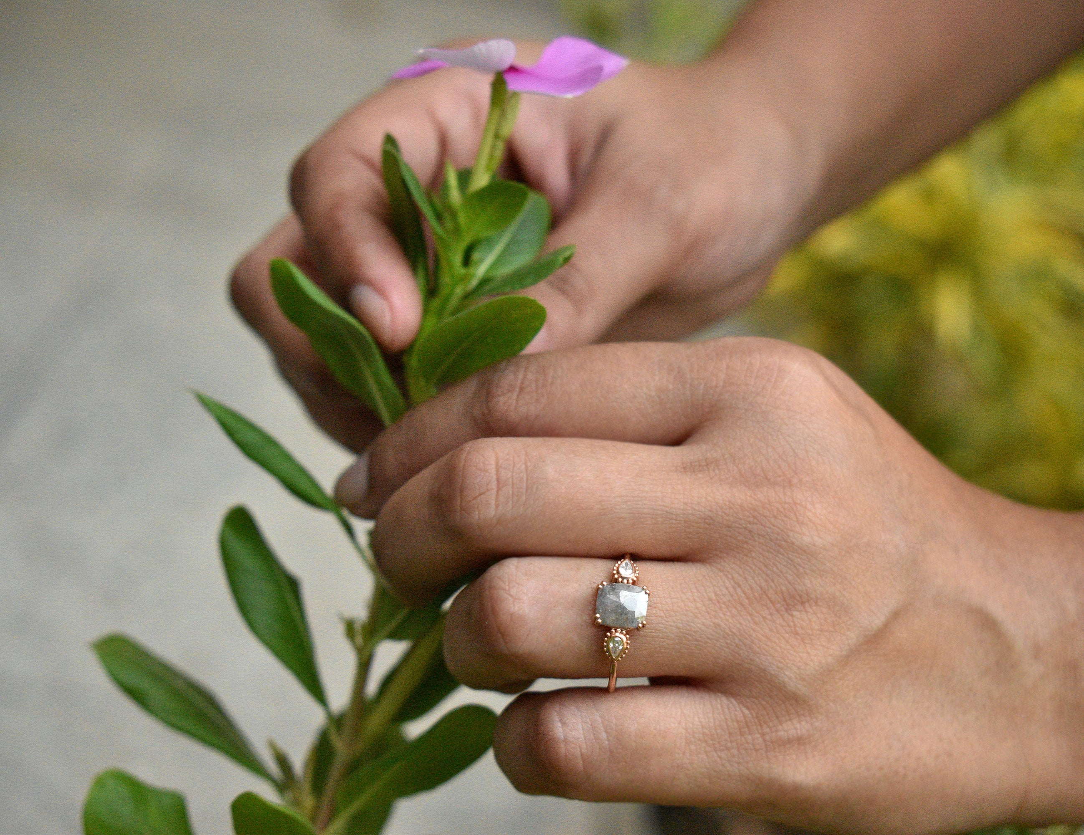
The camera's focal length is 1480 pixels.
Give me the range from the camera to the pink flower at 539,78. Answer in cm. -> 20.3 cm.
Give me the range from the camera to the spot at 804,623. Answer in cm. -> 20.2 cm.
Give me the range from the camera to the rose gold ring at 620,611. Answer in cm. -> 19.5 cm.
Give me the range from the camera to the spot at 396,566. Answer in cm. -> 21.2 cm.
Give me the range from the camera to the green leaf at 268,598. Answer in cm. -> 22.9 cm.
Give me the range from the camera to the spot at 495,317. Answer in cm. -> 20.1 cm.
